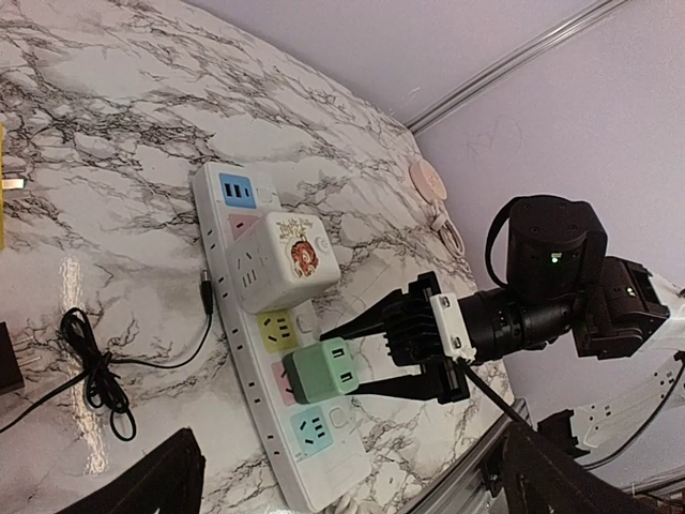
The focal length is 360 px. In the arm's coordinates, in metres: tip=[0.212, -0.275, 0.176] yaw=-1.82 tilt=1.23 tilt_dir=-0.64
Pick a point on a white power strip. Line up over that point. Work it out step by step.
White power strip: pixel (313, 441)
Spot straight below the gripper: (159, 457)
Offset right in the image ≈ 0.105 m
Offset up in the image ≈ 0.028 m
Image right, in the arm's axes = (cos(yaw), sin(yaw)) = (cos(-1.82), sin(-1.82)) = (-0.247, -0.969)
Image up, in the arm's axes = (-sin(yaw), cos(yaw)) = (0.969, -0.247)
Move = offset right × image right + offset up × image up = 0.105 × (-0.247, -0.969) + 0.028 × (0.969, -0.247) = (0.001, -0.109) m
New position = tip + move = (0.212, -0.275) + (0.001, -0.109) = (0.213, -0.384) m
Length of the move = √(0.001² + (-0.109)²) = 0.109 m
Lined up before moving (within 0.02 m)? 0.109 ≥ 0.02, so no
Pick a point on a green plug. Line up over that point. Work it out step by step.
Green plug: pixel (319, 369)
Spot straight below the gripper: (159, 457)
Offset right in the image ≈ 0.080 m
Offset up in the image ≈ 0.072 m
Image right, in the arm's axes = (cos(yaw), sin(yaw)) = (cos(-1.82), sin(-1.82)) = (-0.247, -0.969)
Image up, in the arm's axes = (-sin(yaw), cos(yaw)) = (0.969, -0.247)
Move = offset right × image right + offset up × image up = 0.080 × (-0.247, -0.969) + 0.072 × (0.969, -0.247) = (0.050, -0.095) m
New position = tip + move = (0.212, -0.275) + (0.050, -0.095) = (0.262, -0.370) m
Length of the move = √(0.050² + (-0.095)²) = 0.107 m
Lined up before moving (within 0.02 m)? 0.107 ≥ 0.02, so no
